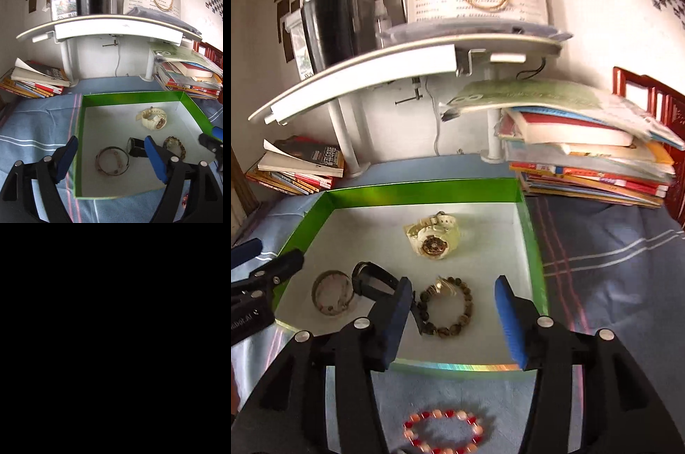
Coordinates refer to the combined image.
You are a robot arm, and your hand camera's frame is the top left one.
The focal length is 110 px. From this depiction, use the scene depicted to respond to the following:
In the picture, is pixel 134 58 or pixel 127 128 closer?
pixel 127 128

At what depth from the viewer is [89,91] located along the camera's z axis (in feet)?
1.28

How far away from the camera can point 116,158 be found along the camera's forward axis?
0.20 metres

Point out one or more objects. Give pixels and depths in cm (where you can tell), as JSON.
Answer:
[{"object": "open green box", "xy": [132, 97], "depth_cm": 25.8}, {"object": "silver bangle", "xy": [112, 161]}, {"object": "blue striped cloth", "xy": [35, 127], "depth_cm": 25.5}]

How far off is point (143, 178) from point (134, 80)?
1.314 feet

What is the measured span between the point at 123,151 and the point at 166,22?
11.43 inches

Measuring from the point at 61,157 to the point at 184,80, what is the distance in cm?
37.4

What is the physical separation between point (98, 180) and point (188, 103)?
0.940 feet

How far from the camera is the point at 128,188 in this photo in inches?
6.23

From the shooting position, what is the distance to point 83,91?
0.39 m

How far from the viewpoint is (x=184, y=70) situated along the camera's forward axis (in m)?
0.26

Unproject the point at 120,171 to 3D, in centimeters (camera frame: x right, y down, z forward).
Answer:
(1.6, 11.1, 18.2)

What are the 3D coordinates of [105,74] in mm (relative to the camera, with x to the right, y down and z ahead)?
(-27, -177, 504)

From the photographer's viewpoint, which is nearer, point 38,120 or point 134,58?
point 38,120

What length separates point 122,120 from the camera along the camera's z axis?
0.28 m

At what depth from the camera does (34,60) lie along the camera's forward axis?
377 mm

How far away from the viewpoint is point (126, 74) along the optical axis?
518 millimetres

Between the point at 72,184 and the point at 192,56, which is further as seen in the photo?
the point at 192,56
